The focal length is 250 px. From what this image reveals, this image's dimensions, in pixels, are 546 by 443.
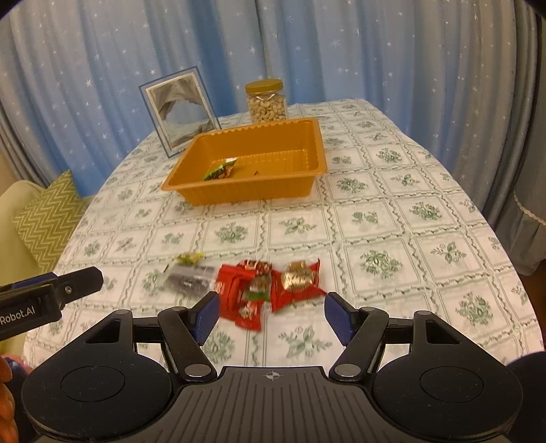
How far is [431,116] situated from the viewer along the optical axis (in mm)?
781

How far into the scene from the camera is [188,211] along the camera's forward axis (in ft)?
1.452

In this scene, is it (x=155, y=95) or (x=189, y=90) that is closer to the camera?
(x=155, y=95)

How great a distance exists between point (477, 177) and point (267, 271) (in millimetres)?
1325

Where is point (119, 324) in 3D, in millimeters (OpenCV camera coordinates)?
(-55, 32, 76)

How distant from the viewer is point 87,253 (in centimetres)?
41.0

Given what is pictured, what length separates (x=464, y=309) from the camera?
0.218 m

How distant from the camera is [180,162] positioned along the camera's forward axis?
44.9 cm

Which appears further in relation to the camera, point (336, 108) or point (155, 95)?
point (336, 108)

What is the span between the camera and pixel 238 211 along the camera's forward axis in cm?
41.8

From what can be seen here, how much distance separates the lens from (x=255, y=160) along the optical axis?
1.709 feet

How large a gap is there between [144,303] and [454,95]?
125.7 cm

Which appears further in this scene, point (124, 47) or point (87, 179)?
point (87, 179)

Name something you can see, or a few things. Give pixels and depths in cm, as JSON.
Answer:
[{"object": "floral cloth", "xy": [392, 191], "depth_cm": 38.7}, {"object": "orange tray", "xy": [245, 195], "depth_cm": 41.5}, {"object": "small yellow-green packet", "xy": [189, 257], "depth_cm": 33.4}]

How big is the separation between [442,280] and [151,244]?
0.431m

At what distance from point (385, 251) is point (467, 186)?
3.996 ft

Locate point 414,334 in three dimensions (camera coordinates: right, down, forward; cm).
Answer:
(4.6, 3.2, 6.9)

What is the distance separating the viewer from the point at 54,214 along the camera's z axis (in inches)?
30.69
